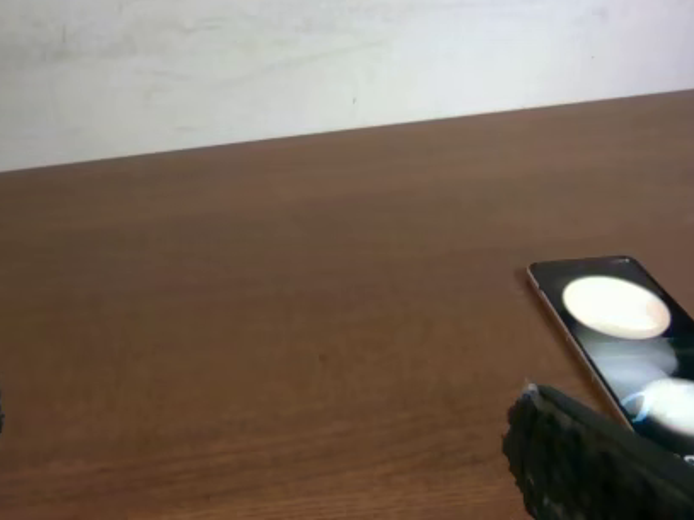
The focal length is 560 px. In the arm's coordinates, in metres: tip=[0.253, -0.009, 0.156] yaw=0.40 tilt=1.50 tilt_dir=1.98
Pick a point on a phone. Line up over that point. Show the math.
Phone: pixel (686, 399)
Spot straight below the gripper: below the image
Offset right in the image ≈ 0.194 m
Offset up in the image ≈ 0.127 m
Image right, in the arm's axes = (cos(yaw), sin(yaw)) = (cos(0.40), sin(0.40)) = (0.921, 0.389)
Image up, in the arm's axes = (-sin(yaw), cos(yaw)) = (-0.389, 0.921)
Move = offset right × image right + offset up × image up = 0.194 × (0.921, 0.389) + 0.127 × (-0.389, 0.921) = (0.129, 0.192) m
New position = tip + move = (0.253, -0.009) + (0.129, 0.192) = (0.382, 0.183) m
Distance to move = √(0.129² + 0.192²) = 0.231 m
Lined up before the move (within 0.02 m)? 0.231 ≥ 0.02, so no
